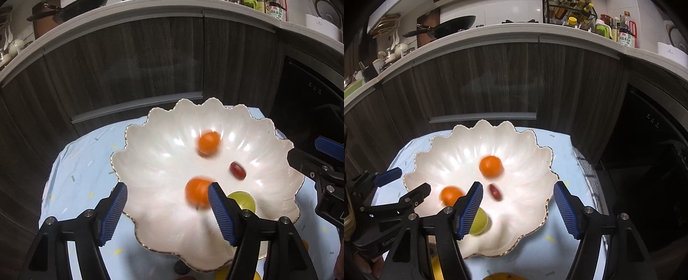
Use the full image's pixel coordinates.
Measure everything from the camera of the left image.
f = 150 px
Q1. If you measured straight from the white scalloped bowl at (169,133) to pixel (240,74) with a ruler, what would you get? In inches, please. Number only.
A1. 18.8

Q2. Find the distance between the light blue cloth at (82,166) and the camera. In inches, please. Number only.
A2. 10.2

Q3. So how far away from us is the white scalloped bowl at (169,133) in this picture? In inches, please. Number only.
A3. 10.8

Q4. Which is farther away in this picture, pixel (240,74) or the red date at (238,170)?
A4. pixel (240,74)

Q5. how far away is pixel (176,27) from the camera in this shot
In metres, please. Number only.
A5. 0.376

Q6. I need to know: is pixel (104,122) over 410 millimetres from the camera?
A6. Yes.

